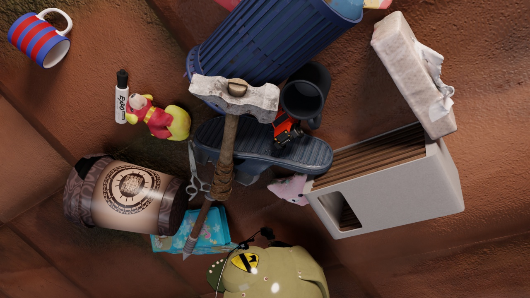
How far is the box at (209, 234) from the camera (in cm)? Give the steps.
Opposite edges: (150, 238), (228, 228)
Physical size: about 19.9 cm
Size in the image = sqrt((228 - 150)^2 + (238 - 228)^2) = 79 px
Focal length: about 380 px
Depth = focal length * physical size / size in the image = 380 * 19.9 / 79 = 95.7 cm
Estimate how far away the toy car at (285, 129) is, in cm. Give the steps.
Opposite edges: (280, 105), (280, 148)
Physical size: about 7.6 cm
Size in the image = 148 - 105 = 43 px
Depth = focal length * physical size / size in the image = 380 * 7.6 / 43 = 67.2 cm
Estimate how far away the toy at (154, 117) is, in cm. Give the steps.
Opposite edges: (125, 104), (189, 131)
Physical size: about 14.2 cm
Size in the image = sqrt((189 - 125)^2 + (131 - 104)^2) = 69 px
Depth = focal length * physical size / size in the image = 380 * 14.2 / 69 = 78.2 cm
